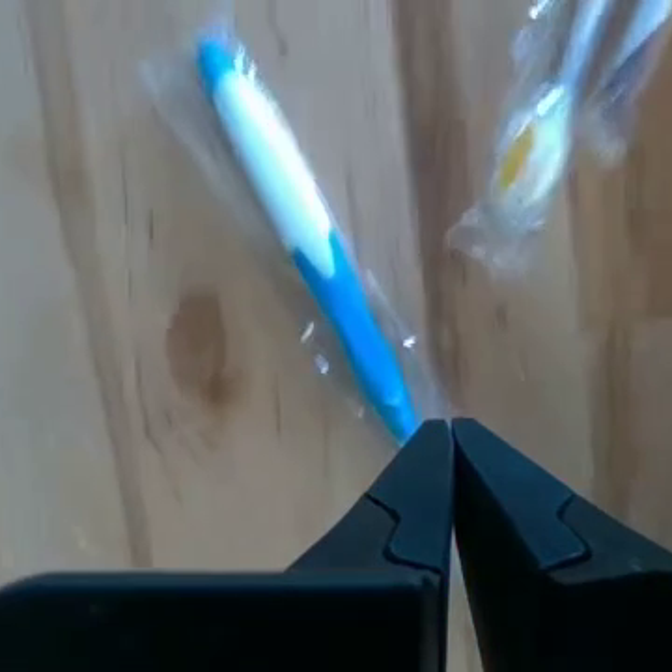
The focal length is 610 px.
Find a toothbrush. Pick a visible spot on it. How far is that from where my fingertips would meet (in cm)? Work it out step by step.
Where the fingertips would meet: pixel (459, 438), depth ~ 10.9 cm
Toothbrush: pixel (269, 157), depth ~ 16.3 cm
Ahead = object depth - fingertip depth = 16.3 - 10.9 = 5.4 cm
Right of the fingertips ~ -4.6 cm
Down from the fingertips ~ -6.7 cm
Distance = sqrt(ahead**2 + right**2 + down**2) = sqrt(5.4**2 + (-4.6)**2 + (-6.7)**2) = 9.8 cm
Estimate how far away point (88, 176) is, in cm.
16.5
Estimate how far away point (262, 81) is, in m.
0.164
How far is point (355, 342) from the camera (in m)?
0.169
